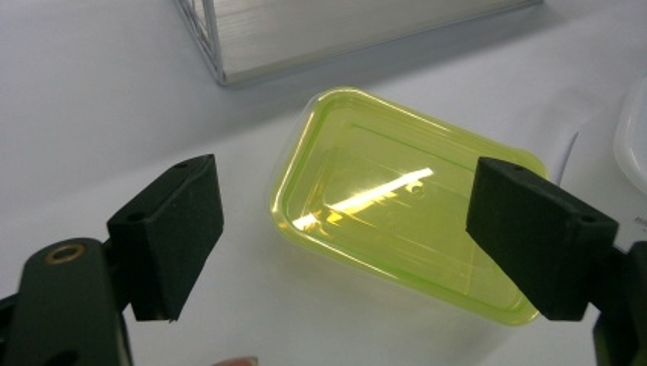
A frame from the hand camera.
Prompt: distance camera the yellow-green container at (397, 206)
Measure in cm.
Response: Approx. 23.7 centimeters

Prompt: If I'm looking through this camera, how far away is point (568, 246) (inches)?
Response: Approx. 2.9 inches

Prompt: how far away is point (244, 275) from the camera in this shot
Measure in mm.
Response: Approx. 198 millimeters

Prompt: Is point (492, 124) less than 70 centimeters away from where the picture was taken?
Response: Yes

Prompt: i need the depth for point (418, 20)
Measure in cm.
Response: Approx. 32.1 centimeters

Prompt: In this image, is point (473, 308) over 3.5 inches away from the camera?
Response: Yes

